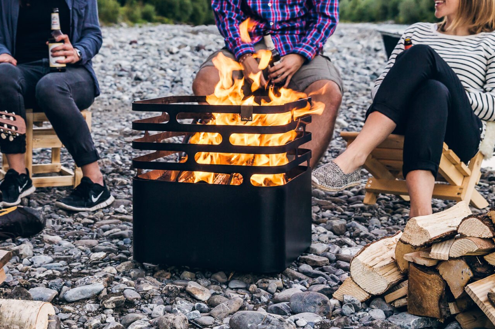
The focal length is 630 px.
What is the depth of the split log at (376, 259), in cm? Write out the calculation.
Edge pixels: (378, 240), (378, 295)
Physical span ~ 24.6 cm
Span in pixels = 295 - 240 = 55 px
Depth = focal length * physical span / span in pixels = 630 * 24.6 / 55 = 281.8 cm
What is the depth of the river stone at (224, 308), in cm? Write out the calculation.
Edge pixels: (211, 315), (243, 300)
Physical span ~ 15.8 cm
Span in pixels = sqrt((243 - 211)**2 + (315 - 300)**2) = 35 px
Depth = focal length * physical span / span in pixels = 630 * 15.8 / 35 = 284.4 cm
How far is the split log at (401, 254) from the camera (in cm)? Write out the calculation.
Edge pixels: (411, 245), (400, 271)
Physical span ~ 12.9 cm
Span in pixels = sqrt((411 - 400)**2 + (271 - 245)**2) = 28 px
Depth = focal length * physical span / span in pixels = 630 * 12.9 / 28 = 290.2 cm
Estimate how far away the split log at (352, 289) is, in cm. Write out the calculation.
Edge pixels: (346, 278), (368, 298)
Physical span ~ 14.0 cm
Span in pixels = sqrt((368 - 346)**2 + (298 - 278)**2) = 30 px
Depth = focal length * physical span / span in pixels = 630 * 14.0 / 30 = 294.0 cm
